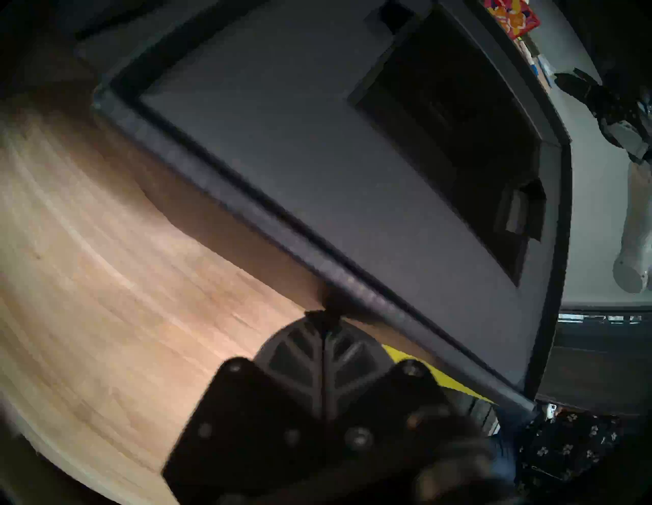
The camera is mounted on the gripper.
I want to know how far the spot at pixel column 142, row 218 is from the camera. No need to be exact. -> 168mm
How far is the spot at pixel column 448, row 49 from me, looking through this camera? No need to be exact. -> 143mm
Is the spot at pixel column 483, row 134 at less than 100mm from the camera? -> no
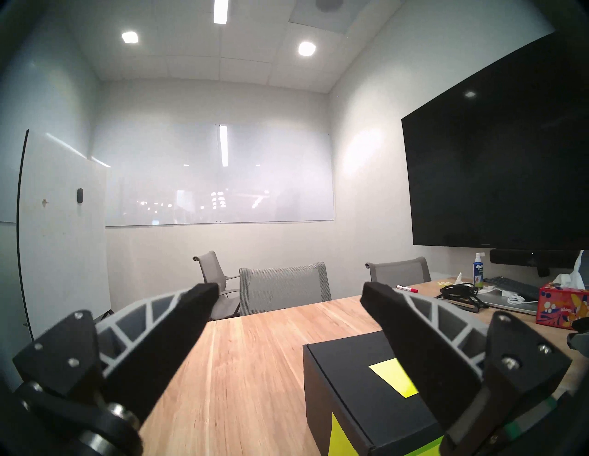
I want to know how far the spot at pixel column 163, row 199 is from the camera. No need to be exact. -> 2444mm
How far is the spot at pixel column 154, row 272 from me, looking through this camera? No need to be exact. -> 2403mm
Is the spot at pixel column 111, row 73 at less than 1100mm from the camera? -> no
